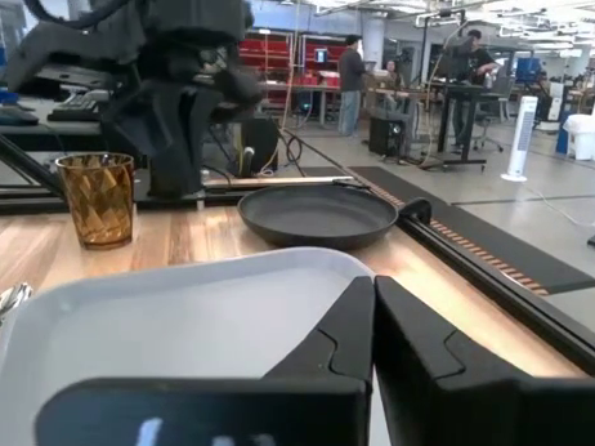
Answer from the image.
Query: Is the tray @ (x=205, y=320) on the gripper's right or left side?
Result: Easy: left.
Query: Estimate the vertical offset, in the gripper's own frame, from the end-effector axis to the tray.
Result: Nudge it 17.8 cm down.
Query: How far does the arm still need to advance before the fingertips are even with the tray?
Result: 25.7 cm or so.
